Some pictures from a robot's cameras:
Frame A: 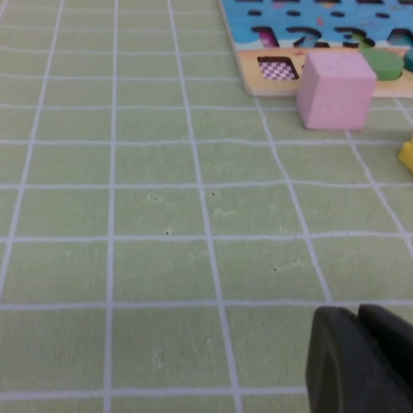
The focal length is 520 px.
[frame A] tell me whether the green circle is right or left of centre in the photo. Right
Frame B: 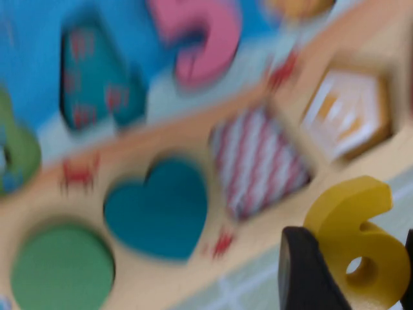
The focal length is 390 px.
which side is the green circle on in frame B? Left
